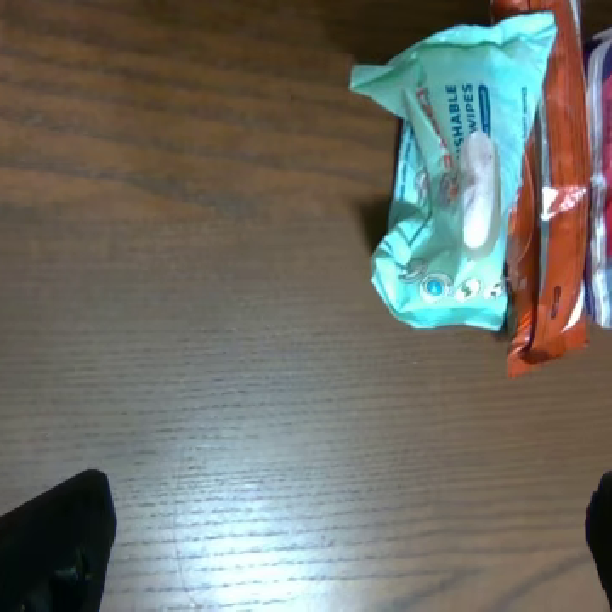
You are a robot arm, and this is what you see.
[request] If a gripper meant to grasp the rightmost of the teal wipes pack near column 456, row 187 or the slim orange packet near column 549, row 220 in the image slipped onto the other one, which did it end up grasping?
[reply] the teal wipes pack
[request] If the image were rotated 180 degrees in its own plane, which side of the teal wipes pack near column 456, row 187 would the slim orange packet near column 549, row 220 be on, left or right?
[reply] left
